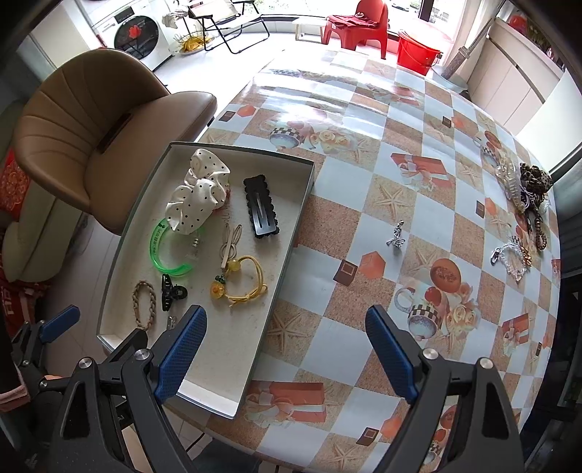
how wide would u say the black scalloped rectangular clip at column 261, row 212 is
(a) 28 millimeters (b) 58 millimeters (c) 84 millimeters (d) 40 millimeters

a

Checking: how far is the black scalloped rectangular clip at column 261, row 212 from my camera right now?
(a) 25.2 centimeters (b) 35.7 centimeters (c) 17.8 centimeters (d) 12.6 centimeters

a

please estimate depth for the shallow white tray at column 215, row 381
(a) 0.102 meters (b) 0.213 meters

b

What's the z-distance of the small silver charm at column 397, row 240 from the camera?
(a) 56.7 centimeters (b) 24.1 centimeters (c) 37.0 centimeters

b

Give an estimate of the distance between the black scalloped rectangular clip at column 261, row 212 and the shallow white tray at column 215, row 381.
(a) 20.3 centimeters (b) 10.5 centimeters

a

